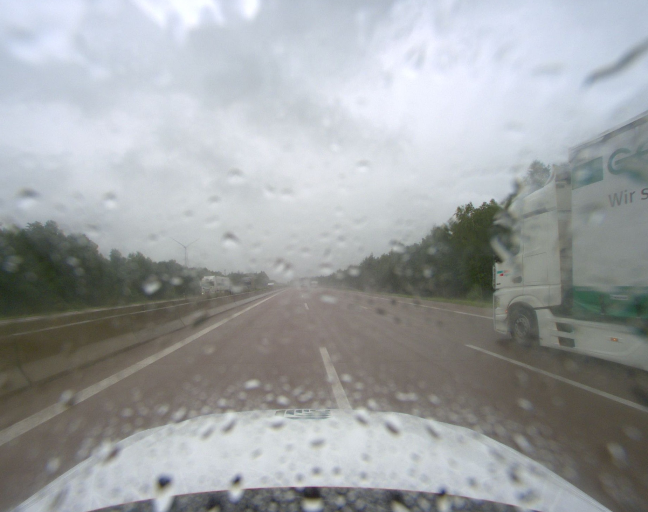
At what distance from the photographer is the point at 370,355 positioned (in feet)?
22.9

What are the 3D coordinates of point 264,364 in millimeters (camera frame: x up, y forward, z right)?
(-2022, 6207, -1149)

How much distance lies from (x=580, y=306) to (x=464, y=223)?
48.4 m

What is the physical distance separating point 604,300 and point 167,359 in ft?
26.4

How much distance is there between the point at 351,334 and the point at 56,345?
6.99 m

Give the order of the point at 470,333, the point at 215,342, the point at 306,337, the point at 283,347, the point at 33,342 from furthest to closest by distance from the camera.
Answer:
the point at 470,333 → the point at 306,337 → the point at 215,342 → the point at 283,347 → the point at 33,342

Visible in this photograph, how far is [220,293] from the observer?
69.3ft

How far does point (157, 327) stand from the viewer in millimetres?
9612

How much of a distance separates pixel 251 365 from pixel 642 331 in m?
6.24

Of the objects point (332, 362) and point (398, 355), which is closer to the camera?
point (332, 362)

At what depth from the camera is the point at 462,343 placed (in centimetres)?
855

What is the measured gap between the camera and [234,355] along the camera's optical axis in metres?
7.02

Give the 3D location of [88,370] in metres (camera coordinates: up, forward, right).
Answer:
(-2.03, 5.66, -4.25)

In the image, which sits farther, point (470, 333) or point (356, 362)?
point (470, 333)

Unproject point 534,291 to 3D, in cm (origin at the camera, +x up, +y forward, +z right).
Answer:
(-81, 783, 457)

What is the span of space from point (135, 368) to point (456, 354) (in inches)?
249

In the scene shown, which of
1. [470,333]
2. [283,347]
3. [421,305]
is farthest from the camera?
[421,305]

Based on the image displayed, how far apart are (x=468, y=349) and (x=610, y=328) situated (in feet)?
8.01

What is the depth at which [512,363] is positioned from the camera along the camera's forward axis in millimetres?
6375

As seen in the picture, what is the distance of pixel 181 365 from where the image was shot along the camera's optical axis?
19.8ft

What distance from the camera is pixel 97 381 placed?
5050mm

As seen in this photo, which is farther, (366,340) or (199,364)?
(366,340)

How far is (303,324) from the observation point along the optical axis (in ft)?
39.8
